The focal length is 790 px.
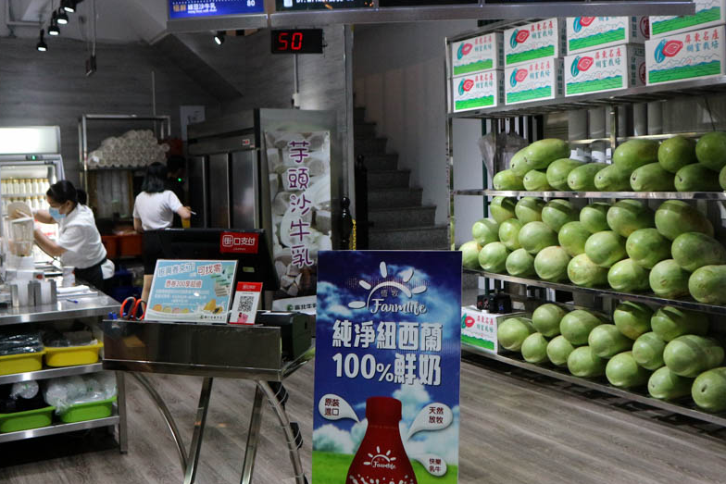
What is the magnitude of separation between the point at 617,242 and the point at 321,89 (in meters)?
4.47

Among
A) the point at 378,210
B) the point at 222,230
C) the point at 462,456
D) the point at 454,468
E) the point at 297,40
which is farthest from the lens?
the point at 378,210

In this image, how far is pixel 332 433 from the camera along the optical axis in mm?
2434

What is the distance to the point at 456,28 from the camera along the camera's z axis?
324 inches

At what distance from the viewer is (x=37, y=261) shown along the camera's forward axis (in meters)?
6.55

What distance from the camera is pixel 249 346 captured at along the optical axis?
264 centimetres

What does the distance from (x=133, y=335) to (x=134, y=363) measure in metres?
0.10

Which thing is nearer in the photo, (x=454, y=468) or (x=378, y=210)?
(x=454, y=468)

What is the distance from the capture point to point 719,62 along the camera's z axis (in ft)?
12.8

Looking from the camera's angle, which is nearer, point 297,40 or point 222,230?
point 222,230

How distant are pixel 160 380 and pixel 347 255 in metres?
3.85

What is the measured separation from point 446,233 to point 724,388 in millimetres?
5197

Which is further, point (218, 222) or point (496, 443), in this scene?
point (218, 222)

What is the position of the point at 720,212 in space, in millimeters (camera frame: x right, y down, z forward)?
(2097, -173, 4516)

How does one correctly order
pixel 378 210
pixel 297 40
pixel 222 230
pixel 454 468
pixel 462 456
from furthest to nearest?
pixel 378 210 > pixel 297 40 > pixel 462 456 > pixel 222 230 > pixel 454 468

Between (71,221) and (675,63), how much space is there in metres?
4.13

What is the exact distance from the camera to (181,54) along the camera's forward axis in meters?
9.97

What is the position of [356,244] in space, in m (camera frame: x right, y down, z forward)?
(-0.07, 0.03, 8.24)

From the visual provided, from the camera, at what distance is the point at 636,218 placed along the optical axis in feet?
15.1

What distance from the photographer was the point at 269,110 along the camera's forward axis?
749 centimetres

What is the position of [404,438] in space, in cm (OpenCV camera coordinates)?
(12, 58, 234)

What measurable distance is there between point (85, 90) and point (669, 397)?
8.09 metres

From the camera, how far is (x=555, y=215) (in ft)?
17.0
